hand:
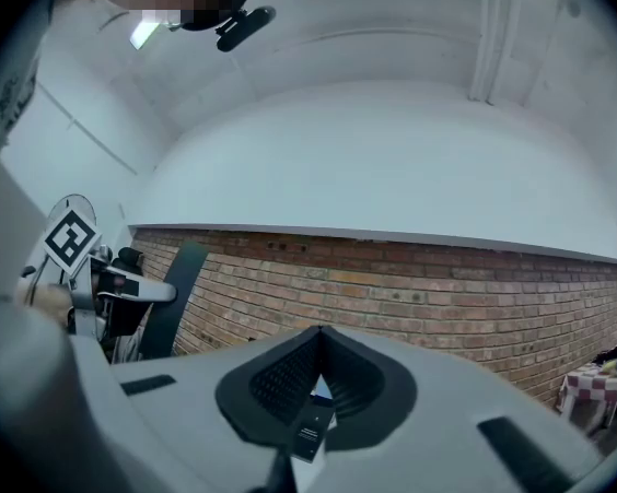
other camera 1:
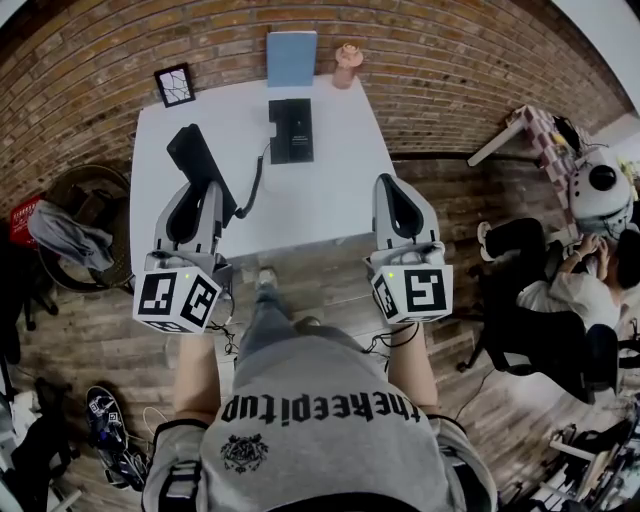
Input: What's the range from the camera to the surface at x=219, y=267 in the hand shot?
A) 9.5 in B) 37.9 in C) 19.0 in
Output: B
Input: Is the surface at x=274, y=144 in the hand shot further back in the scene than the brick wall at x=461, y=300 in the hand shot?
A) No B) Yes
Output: B
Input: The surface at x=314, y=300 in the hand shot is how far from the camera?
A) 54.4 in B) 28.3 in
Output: B
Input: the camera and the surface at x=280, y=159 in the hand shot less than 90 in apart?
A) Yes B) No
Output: A
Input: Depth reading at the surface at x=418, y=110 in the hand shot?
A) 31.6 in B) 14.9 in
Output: A
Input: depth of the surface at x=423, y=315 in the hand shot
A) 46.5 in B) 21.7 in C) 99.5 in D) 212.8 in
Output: B
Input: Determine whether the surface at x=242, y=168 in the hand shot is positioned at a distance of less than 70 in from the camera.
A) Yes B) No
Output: A
